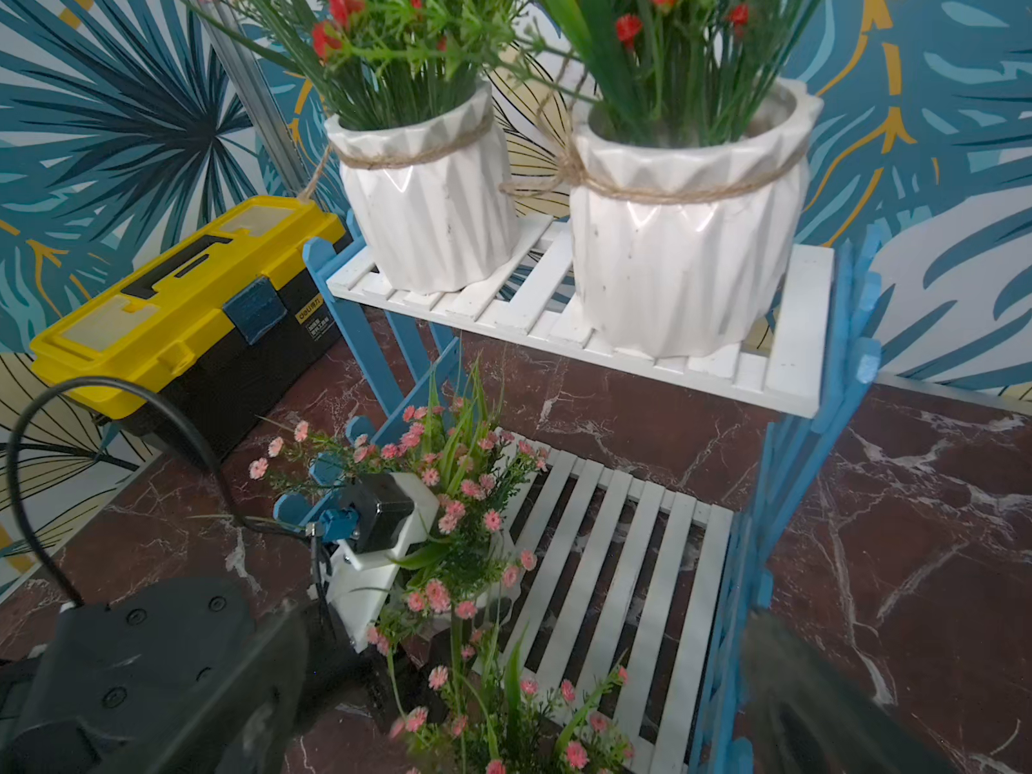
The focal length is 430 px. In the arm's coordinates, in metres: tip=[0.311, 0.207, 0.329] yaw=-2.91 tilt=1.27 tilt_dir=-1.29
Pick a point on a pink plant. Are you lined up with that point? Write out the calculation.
Pink plant: pixel (575, 745)
Going straight down, the gripper lands: below the picture
Error right in the picture ≈ 0.004 m
Error up in the picture ≈ 0.005 m
Picture right, in the arm's axes = (cos(yaw), sin(yaw)) = (cos(-2.91), sin(-2.91)) = (-0.973, -0.230)
Picture up, in the arm's axes = (-sin(yaw), cos(yaw)) = (0.230, -0.973)
Move = error right · picture right + error up · picture up = 0.004 · (-0.973, -0.230) + 0.005 · (0.230, -0.973) = (-0.003, -0.006) m
New position = tip + move = (0.311, 0.207) + (-0.003, -0.006) = (0.308, 0.201) m
Distance to move = √((-0.003)² + (-0.006)²) = 0.007 m
Lined up (within 0.02 m)? 0.007 < 0.02, so yes
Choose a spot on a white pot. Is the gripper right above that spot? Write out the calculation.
White pot: pixel (678, 269)
Going straight down, the gripper lands: below the picture
Error right in the picture ≈ 0.057 m
Error up in the picture ≈ 0.108 m
Picture right, in the arm's axes = (cos(yaw), sin(yaw)) = (cos(-2.91), sin(-2.91)) = (-0.973, -0.230)
Picture up, in the arm's axes = (-sin(yaw), cos(yaw)) = (0.230, -0.973)
Move = error right · picture right + error up · picture up = 0.057 · (-0.973, -0.230) + 0.108 · (0.230, -0.973) = (-0.031, -0.118) m
New position = tip + move = (0.311, 0.207) + (-0.031, -0.118) = (0.280, 0.089) m
Distance to move = √((-0.031)² + (-0.118)²) = 0.122 m
Lined up (within 0.02 m)? 0.122 ≥ 0.02, so no
